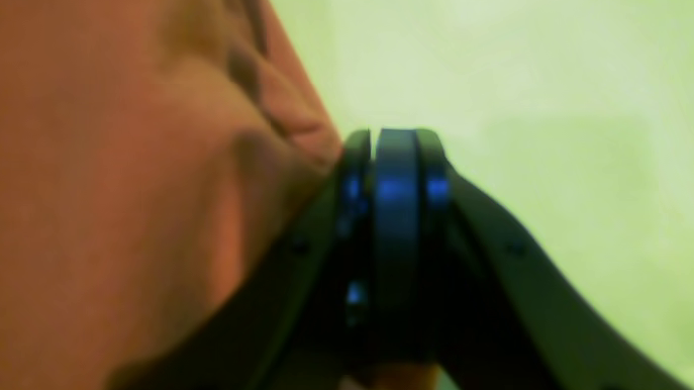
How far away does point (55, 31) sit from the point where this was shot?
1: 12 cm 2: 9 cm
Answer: 1
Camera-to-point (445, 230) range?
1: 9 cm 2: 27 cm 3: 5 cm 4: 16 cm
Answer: 1
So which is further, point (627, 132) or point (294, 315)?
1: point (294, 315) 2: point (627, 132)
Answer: 2
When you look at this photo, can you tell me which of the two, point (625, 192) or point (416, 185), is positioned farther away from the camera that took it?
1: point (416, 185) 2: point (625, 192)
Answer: 2
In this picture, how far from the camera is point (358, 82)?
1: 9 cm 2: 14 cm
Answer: 2
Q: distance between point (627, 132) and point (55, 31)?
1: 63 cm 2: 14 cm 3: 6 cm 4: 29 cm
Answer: 2
